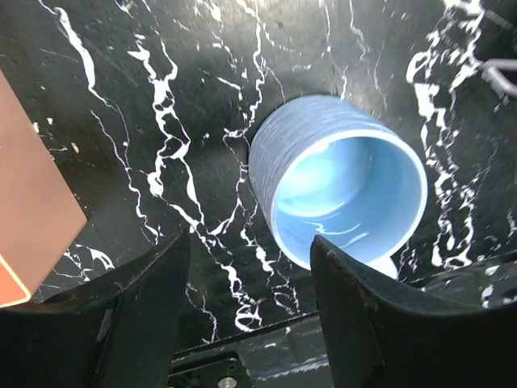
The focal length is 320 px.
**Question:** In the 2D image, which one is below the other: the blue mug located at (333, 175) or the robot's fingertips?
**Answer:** the robot's fingertips

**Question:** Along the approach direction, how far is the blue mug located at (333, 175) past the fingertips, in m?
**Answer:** roughly 0.089 metres

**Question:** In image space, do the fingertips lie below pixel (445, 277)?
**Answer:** no

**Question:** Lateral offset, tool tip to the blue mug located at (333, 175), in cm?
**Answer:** right 6.4 centimetres

